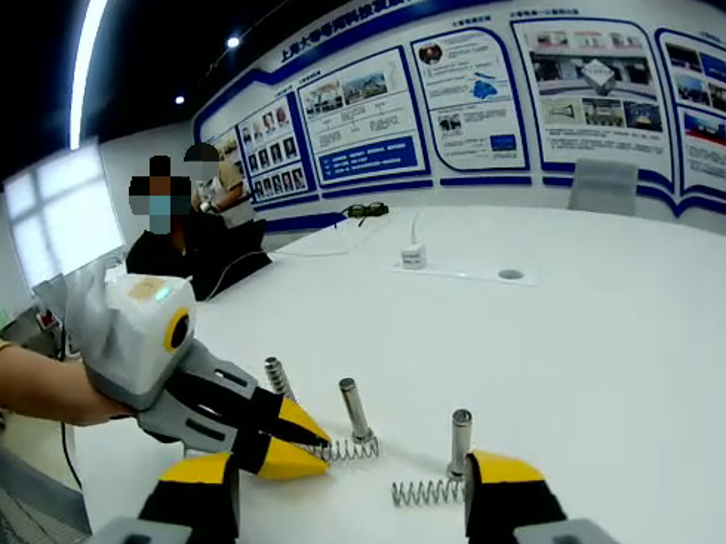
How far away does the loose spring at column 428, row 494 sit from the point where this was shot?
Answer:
15.9 centimeters
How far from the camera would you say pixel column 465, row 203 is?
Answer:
221.4 centimeters
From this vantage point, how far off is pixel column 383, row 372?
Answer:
29.5 centimeters
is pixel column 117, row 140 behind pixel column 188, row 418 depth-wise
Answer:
Yep
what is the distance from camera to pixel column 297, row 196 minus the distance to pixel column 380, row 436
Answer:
307.3 centimeters
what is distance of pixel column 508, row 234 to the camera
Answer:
65.1 centimeters
